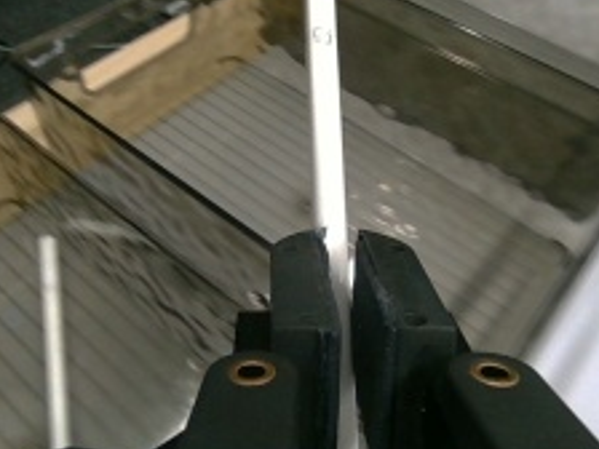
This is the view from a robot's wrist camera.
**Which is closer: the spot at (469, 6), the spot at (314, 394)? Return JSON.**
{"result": "spot at (314, 394)"}

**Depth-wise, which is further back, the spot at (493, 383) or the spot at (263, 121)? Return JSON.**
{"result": "spot at (263, 121)"}

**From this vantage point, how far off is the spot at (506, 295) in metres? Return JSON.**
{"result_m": 0.298}

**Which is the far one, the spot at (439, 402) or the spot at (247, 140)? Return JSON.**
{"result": "spot at (247, 140)"}

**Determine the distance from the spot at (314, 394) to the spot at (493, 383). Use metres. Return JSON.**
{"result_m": 0.023}

